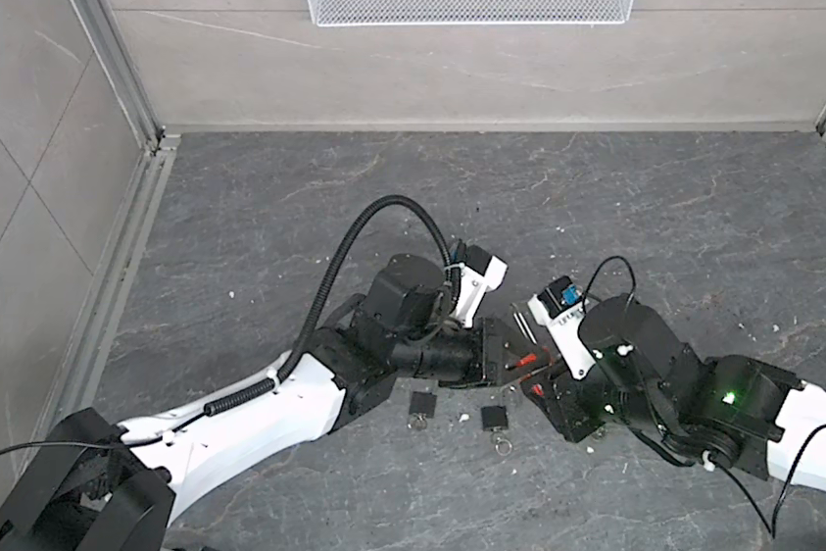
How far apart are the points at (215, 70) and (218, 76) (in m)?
0.02
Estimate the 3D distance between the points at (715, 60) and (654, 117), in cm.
14.8
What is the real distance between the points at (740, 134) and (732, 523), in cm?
65.6
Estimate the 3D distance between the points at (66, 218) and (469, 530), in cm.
70.0
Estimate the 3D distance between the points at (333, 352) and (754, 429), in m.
0.35
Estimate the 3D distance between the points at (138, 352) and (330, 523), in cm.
36.1
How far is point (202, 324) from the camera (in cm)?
100.3
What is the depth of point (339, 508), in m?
0.84
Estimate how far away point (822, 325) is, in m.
1.00
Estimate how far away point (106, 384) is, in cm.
94.5
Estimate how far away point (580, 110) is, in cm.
124.4
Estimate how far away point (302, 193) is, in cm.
115.1
